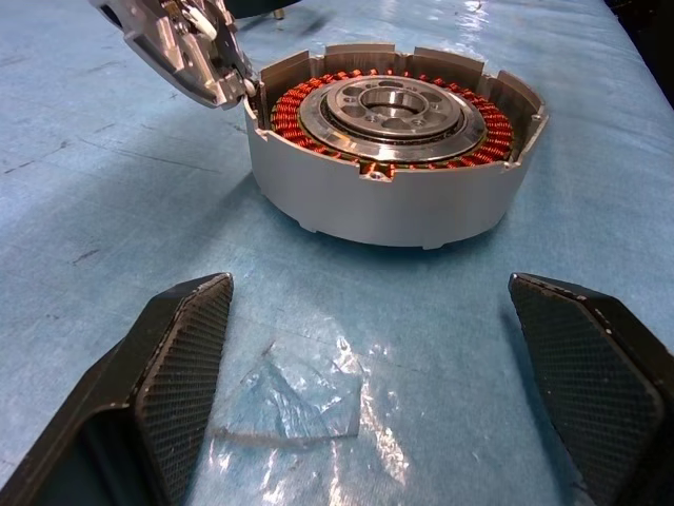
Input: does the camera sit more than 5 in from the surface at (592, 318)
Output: No
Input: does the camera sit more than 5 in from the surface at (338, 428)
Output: No
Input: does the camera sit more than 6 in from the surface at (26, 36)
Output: Yes
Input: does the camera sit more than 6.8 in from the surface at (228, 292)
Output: No
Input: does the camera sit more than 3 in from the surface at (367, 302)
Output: Yes
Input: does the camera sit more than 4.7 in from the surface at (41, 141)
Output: Yes
